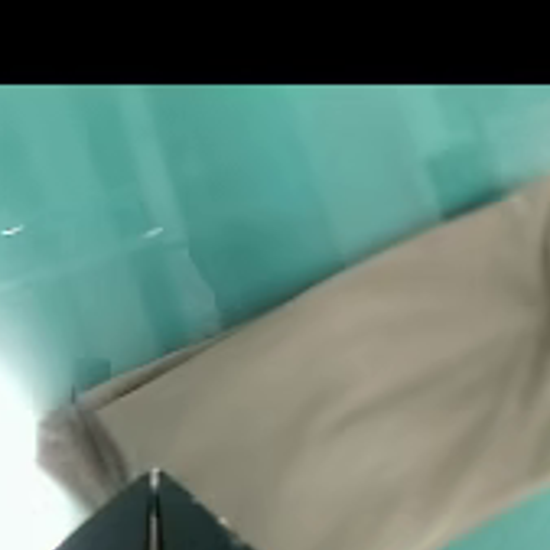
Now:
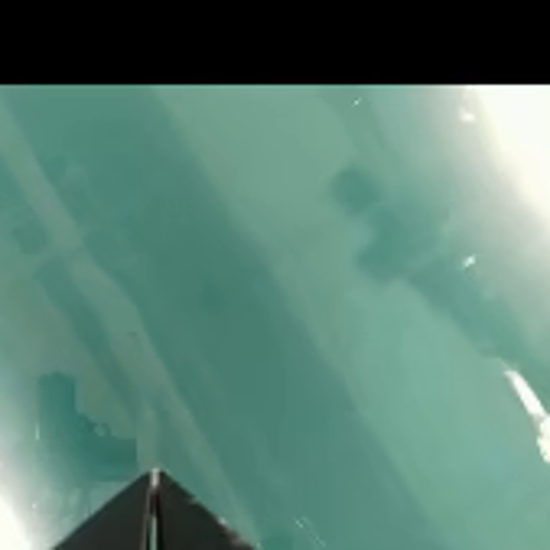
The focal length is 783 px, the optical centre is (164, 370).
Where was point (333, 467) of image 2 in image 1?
[540, 510]
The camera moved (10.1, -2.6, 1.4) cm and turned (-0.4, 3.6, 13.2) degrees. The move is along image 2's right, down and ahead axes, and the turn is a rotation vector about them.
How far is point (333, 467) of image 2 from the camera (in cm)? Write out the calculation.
Match in image 1: (540, 510)
Lens distortion: small
Without the rotation = (540, 510) rotated by (0.4, -3.6, -13.2) degrees = (502, 419)
Disparity in x = 502 - 333 = 169 px
Pixels from centre = 502 - 164 = 338 px
Depth = (focal length * move right - pixels from centre * move ahead) / disparity = (783 * 10.1 - 338 * 1.4) / 169 = (7908.3 - 473.2) / 169 = 7435.1 / 169 = 44.0 cm
